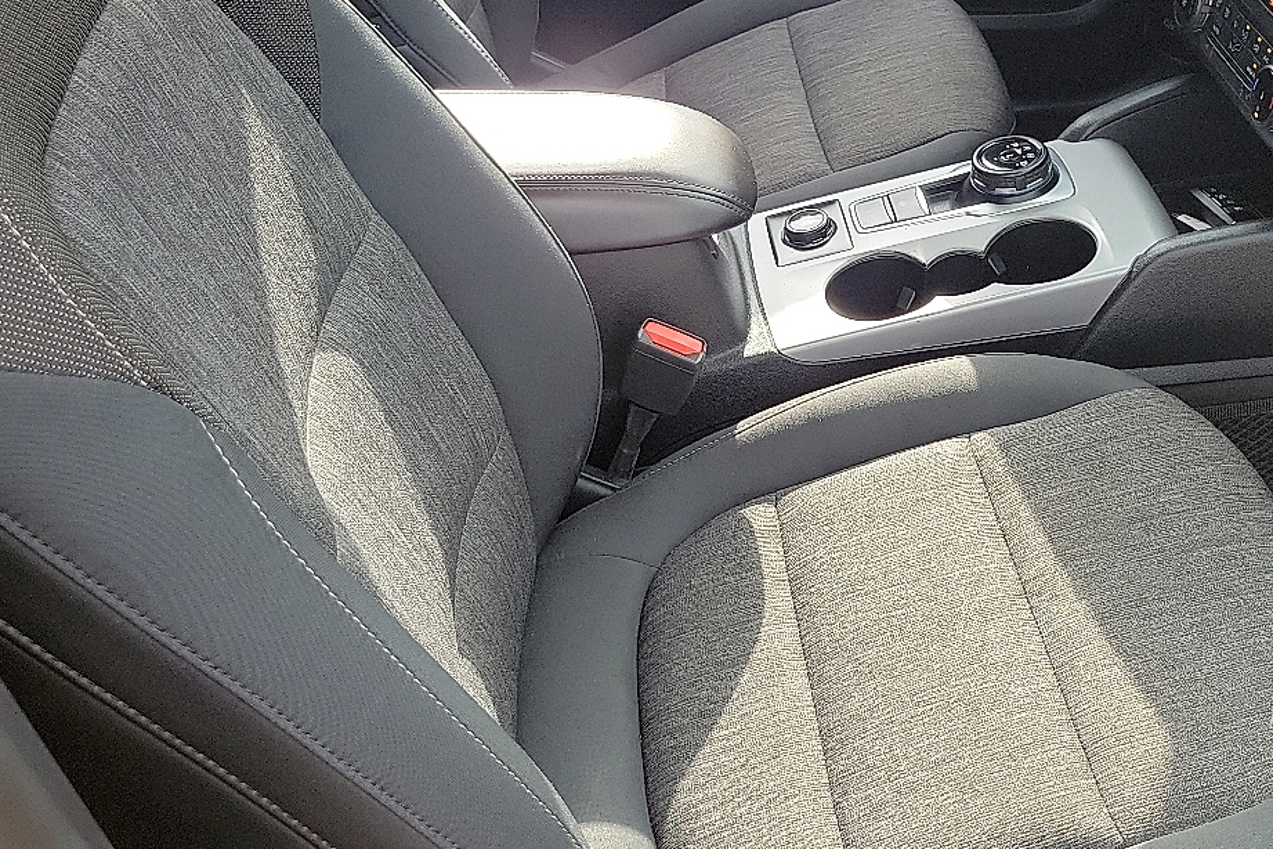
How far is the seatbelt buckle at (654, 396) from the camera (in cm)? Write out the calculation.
Edge pixels: (677, 327), (615, 486)
True span ≈ 11.1 cm
Apparent span = √((677 − 615)² + (486 − 327)²) = 171 px
Focal length ≈ 1660 px
Depth = focal length × true span ÷ apparent span = 1660 × 11.1 ÷ 171 = 107.8 cm
